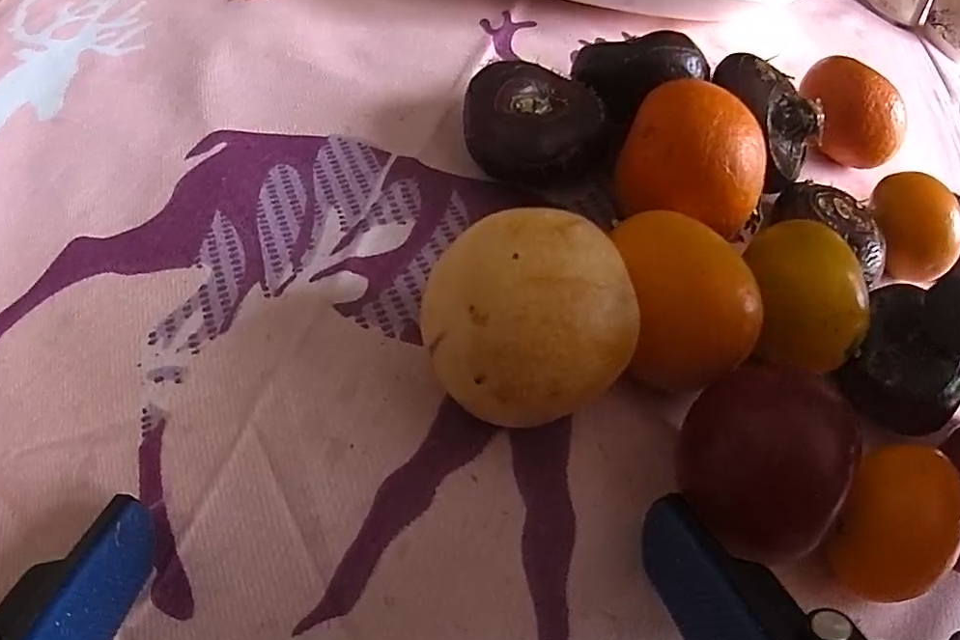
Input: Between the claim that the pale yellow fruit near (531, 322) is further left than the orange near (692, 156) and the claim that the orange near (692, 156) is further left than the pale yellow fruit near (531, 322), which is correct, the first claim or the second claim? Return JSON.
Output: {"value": "the first claim"}
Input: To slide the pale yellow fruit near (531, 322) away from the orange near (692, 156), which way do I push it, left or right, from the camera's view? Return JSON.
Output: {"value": "left"}
